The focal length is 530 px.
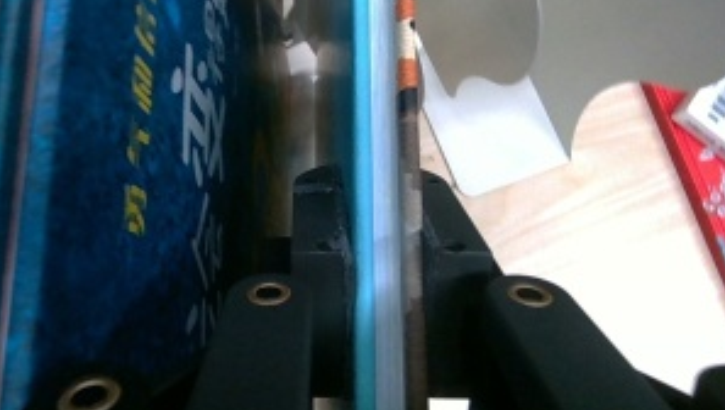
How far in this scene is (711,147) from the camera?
38.7 cm

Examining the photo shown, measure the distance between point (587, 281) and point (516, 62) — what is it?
6.72 inches

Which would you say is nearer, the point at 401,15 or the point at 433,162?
the point at 401,15

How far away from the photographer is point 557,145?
0.384 metres

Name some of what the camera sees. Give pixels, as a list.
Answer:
- blue book cover [133,125]

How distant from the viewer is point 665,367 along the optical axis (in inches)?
14.46

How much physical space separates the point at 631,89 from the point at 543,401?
1.322ft

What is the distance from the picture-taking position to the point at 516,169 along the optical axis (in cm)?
37.7

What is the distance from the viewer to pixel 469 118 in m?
0.378

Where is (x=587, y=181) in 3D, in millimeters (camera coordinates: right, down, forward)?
(156, -17, 384)

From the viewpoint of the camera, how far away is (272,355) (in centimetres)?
6.2

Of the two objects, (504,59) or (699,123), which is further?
(699,123)

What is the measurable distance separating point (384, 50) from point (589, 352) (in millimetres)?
53

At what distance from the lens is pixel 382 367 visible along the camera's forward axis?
3.01 inches

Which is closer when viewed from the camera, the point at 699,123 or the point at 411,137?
the point at 411,137

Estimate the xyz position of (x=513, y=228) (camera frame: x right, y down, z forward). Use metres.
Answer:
(0.101, 0.015, 0.370)

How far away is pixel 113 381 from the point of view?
0.059 meters

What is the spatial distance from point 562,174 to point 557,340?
339 mm
